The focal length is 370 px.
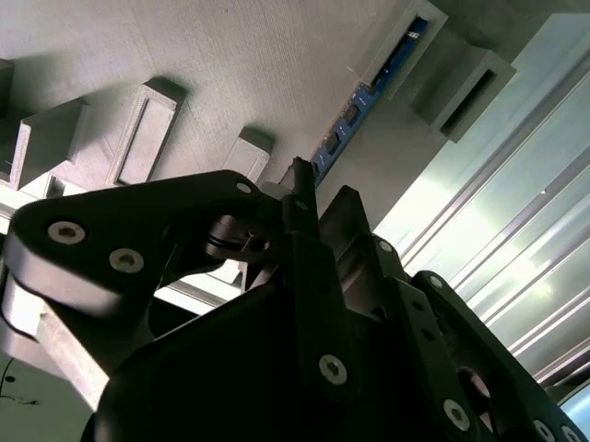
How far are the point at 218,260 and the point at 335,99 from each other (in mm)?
99

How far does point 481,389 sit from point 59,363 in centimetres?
10.0

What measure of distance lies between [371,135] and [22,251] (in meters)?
0.150

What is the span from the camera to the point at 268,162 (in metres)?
0.186

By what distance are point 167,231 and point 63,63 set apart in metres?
0.131

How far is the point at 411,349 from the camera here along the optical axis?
79mm

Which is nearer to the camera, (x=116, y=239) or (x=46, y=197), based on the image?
(x=116, y=239)

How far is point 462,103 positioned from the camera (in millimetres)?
151

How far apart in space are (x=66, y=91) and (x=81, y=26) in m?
0.031

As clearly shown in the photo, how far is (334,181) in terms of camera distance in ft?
0.628

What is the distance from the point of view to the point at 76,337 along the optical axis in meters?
0.066

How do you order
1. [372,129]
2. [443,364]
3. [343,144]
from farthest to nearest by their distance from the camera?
[372,129] > [343,144] > [443,364]

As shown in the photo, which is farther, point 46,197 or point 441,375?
point 46,197

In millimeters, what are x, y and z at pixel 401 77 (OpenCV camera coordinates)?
(42, -55, 142)

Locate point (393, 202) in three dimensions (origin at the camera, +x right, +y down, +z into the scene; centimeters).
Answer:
(5.4, -0.9, 19.8)

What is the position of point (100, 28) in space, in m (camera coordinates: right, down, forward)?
(-0.083, -0.082, 0.156)

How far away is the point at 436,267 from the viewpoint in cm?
22.6

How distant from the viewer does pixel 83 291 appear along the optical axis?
67mm

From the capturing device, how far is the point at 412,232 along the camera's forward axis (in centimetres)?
21.4

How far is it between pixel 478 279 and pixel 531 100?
0.111 metres

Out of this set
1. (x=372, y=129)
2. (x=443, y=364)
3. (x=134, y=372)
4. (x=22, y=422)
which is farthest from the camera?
(x=22, y=422)

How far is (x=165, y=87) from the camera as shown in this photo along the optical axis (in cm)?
16.5
